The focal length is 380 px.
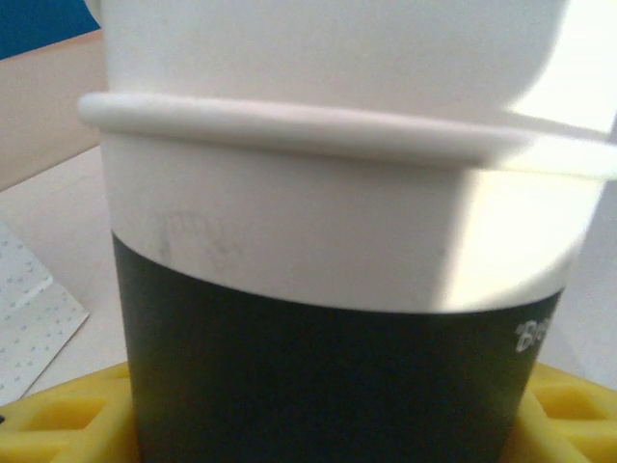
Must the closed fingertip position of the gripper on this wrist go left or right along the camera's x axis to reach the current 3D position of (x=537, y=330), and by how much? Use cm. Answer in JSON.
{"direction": "right", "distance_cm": 3.2}

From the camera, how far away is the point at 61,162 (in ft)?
1.813

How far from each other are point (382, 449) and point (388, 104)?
0.146 ft

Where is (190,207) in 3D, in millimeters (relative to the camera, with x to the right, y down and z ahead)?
(-15, -3, 48)

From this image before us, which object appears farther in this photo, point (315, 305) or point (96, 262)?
point (96, 262)

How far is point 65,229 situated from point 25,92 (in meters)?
0.208

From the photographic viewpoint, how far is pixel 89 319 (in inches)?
13.19

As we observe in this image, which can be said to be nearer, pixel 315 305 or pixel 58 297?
pixel 315 305

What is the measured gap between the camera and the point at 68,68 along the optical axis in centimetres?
50.8

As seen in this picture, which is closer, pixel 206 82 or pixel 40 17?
pixel 206 82

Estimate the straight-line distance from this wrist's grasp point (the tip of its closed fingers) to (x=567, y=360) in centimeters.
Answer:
26.9

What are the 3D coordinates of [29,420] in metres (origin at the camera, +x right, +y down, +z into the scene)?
(-0.046, 0.031, 0.062)

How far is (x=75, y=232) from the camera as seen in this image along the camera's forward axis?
41.8 cm

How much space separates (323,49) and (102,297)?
1.228ft

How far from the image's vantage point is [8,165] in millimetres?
507

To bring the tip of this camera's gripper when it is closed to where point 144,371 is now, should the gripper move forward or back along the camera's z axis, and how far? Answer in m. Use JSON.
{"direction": "back", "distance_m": 0.035}

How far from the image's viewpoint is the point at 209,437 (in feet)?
0.176

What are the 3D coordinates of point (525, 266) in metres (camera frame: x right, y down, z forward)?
(0.029, 0.005, 0.050)

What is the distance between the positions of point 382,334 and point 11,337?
0.324 metres

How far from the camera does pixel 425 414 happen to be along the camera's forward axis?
0.163 feet

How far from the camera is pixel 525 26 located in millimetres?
42

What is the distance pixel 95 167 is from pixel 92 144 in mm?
91

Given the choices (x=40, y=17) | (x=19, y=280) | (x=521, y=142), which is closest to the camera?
(x=521, y=142)

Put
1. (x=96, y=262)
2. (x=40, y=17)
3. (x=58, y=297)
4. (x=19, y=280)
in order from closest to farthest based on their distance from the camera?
(x=19, y=280)
(x=58, y=297)
(x=96, y=262)
(x=40, y=17)

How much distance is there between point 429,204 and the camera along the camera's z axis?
4.4 cm

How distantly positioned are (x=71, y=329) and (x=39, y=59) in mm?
372

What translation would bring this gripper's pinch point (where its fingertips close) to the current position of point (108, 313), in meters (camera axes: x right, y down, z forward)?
(-0.182, 0.039, 0.245)
